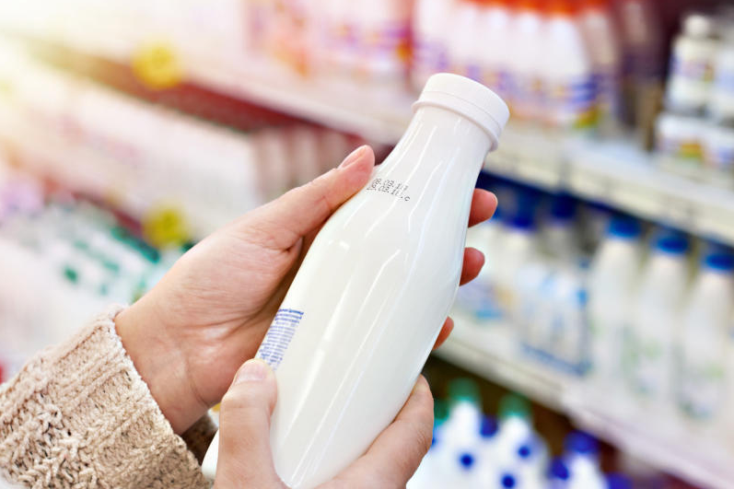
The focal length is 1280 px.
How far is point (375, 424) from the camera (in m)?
0.564
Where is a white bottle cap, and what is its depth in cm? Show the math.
Location: (466, 101)
Opposite edges: (426, 83), (506, 121)
Size in pixels = √((506 − 426)² + (121 − 83)²) = 89 px
Real size ≈ 4.0 cm
Depth = focal length × real size ÷ size in pixels = 1280 × 4.0 ÷ 89 = 57.5 cm
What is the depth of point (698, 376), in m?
0.804
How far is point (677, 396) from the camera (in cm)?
82.8
